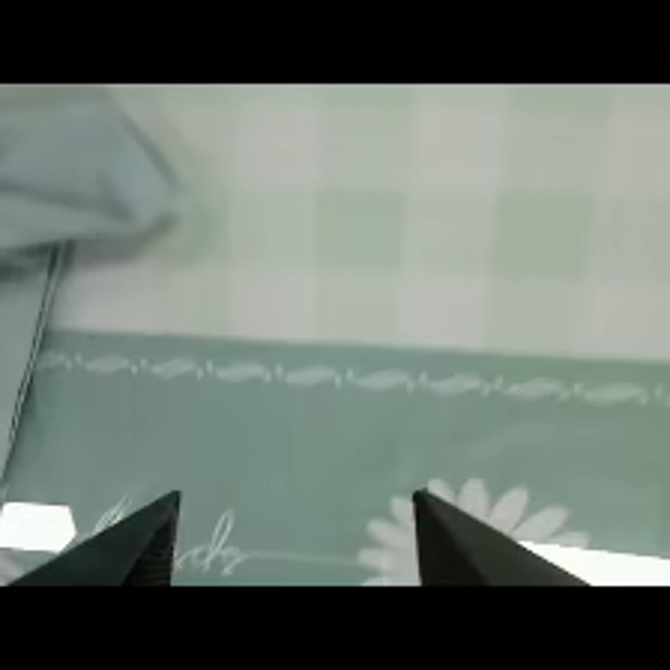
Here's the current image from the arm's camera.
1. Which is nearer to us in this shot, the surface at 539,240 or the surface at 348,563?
The surface at 539,240.
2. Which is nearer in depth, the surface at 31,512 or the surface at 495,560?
The surface at 495,560.
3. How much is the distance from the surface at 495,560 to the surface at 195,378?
241 millimeters.
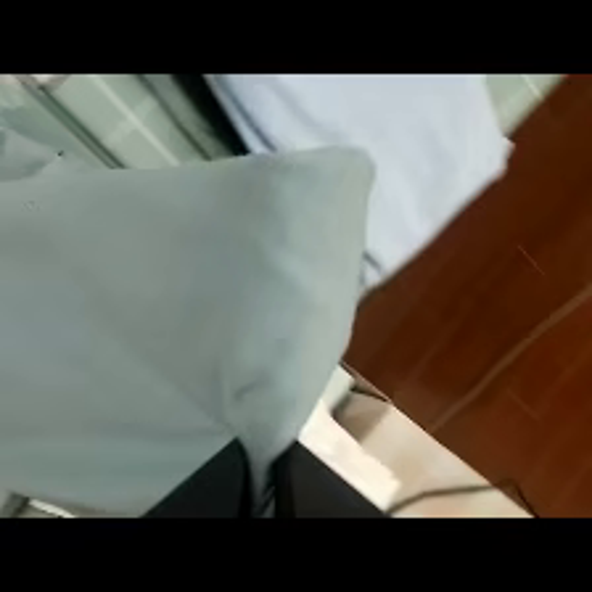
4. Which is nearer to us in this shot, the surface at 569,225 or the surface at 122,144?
The surface at 122,144.
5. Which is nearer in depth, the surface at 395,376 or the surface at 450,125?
The surface at 450,125.
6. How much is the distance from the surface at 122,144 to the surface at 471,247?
1375 millimeters.
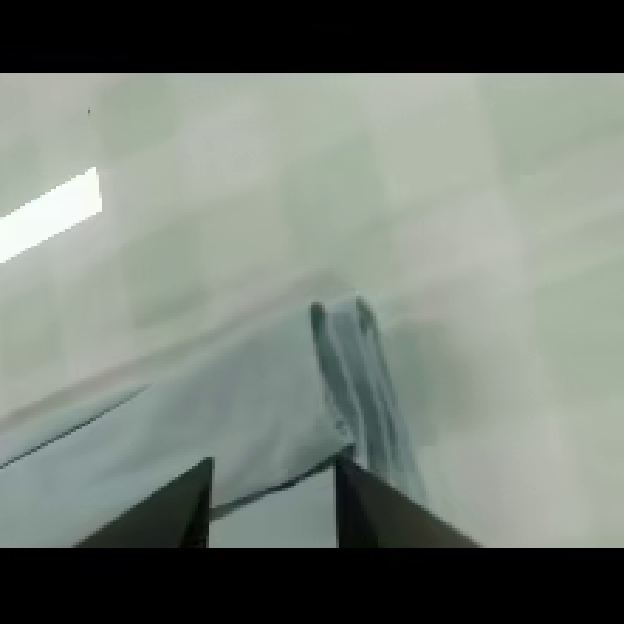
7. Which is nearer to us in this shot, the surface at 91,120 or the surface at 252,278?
The surface at 252,278.
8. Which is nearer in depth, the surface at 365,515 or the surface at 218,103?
The surface at 365,515.
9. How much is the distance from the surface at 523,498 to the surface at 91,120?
263 millimeters.
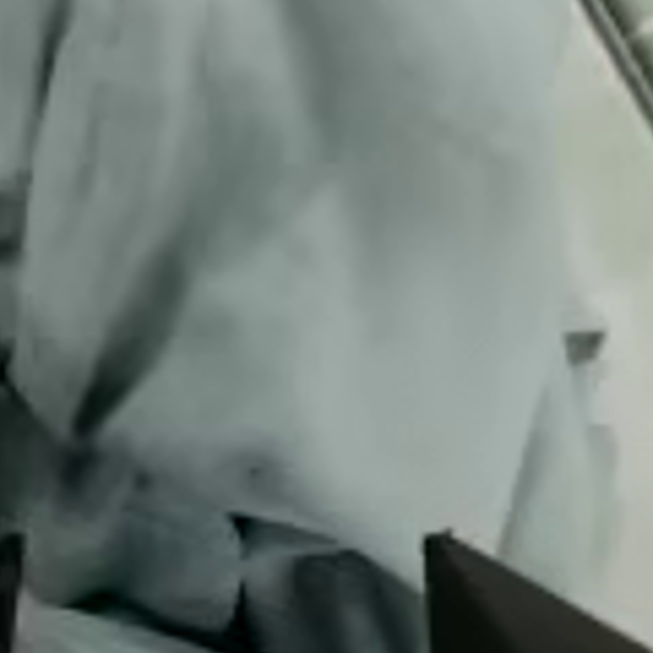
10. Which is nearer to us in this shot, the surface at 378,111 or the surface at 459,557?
The surface at 459,557.
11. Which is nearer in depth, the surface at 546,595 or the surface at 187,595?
The surface at 546,595.
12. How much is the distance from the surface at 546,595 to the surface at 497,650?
12 millimeters.
